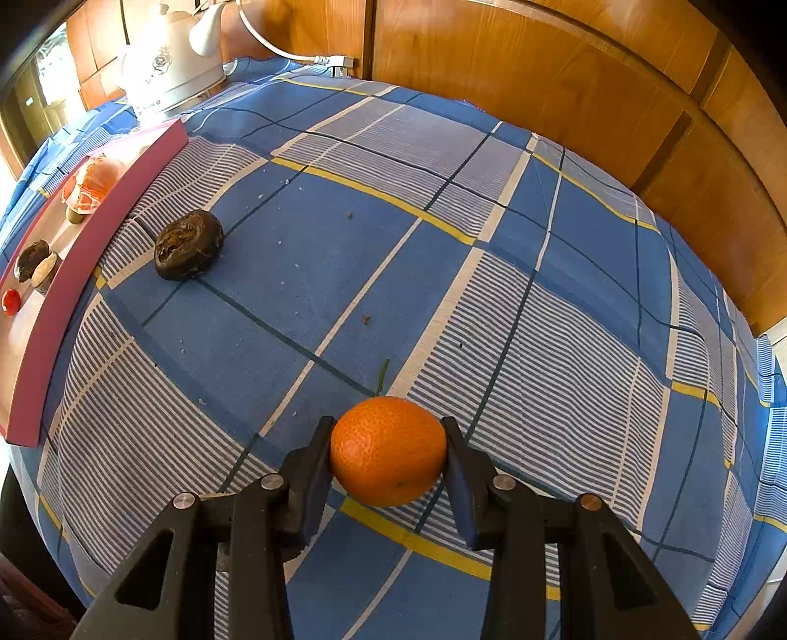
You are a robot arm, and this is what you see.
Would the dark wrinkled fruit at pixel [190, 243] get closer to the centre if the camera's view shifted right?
no
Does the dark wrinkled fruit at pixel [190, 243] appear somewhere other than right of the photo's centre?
yes
